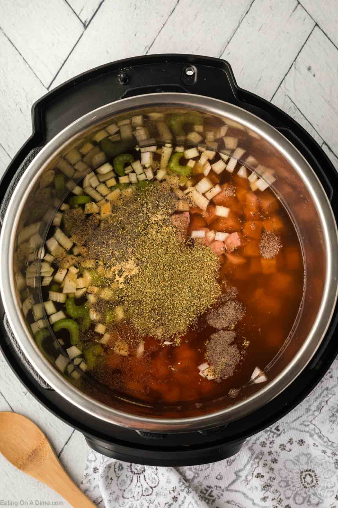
In the real world, the longest dimension of the pressure cooker handle at (128, 86) is about 13.5cm.
